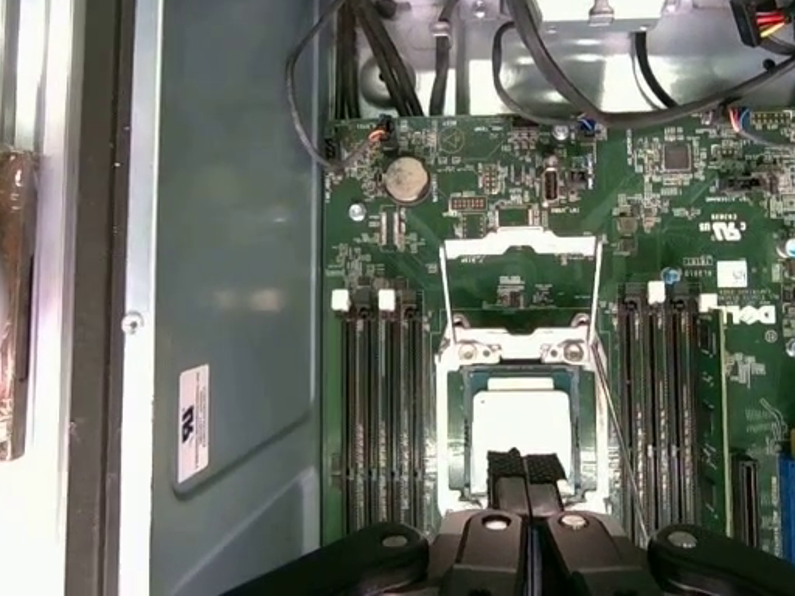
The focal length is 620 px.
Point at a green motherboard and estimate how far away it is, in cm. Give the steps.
Pixel: (715, 261)
Edges: (644, 534), (648, 130)
Size in the image = √((648 − 644)² + (534 − 130)²) = 404 px
Actual size ≈ 17.8 cm
Depth = focal length × actual size ÷ size in the image = 620 × 17.8 ÷ 404 = 27.3 cm
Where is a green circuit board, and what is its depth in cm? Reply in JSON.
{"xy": [683, 199], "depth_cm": 27.6}
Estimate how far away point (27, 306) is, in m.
0.309
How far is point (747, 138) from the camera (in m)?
0.260
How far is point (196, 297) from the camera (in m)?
0.176
